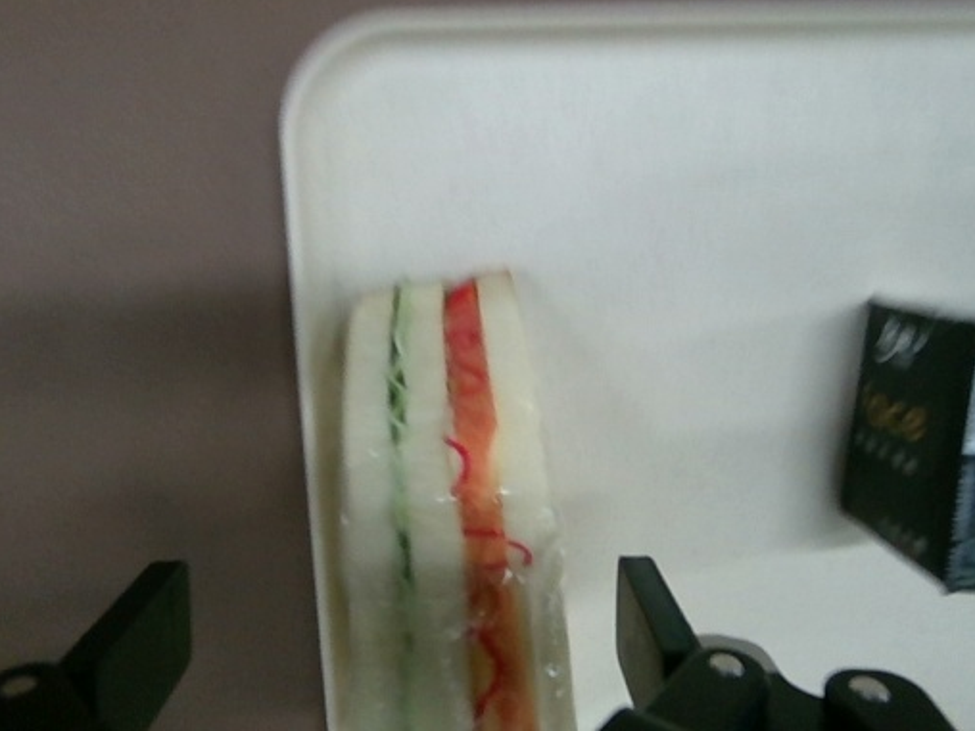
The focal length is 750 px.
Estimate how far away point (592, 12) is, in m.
0.233
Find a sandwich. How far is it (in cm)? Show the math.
Position in the image: (450, 499)
Opposite edges: (343, 503), (551, 500)
Apparent size = √((551 - 343)² + (503 - 500)²) = 208 px
True size ≈ 5.1 cm
Depth = focal length × true size / apparent size = 750 × 5.1 / 208 = 18.4 cm
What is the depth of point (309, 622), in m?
0.241
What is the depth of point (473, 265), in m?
0.236
